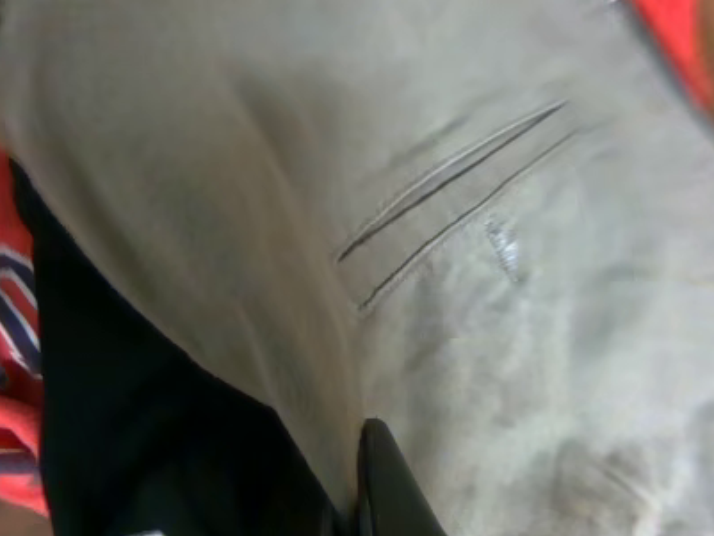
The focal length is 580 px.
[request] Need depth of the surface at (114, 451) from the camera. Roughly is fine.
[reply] about 13 centimeters
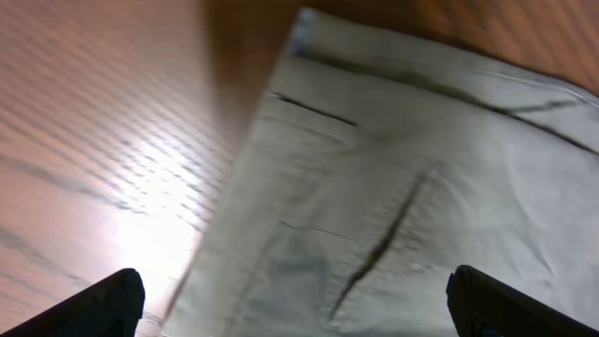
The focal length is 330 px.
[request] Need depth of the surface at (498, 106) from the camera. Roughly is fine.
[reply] about 21 centimeters
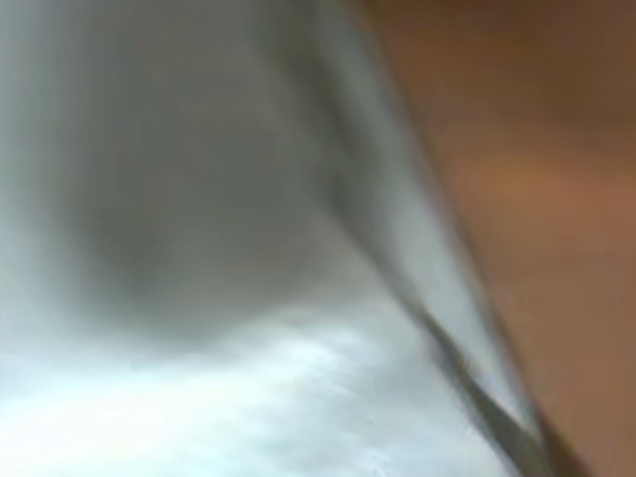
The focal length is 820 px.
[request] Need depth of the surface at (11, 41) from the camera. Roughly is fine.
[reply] about 14 centimeters
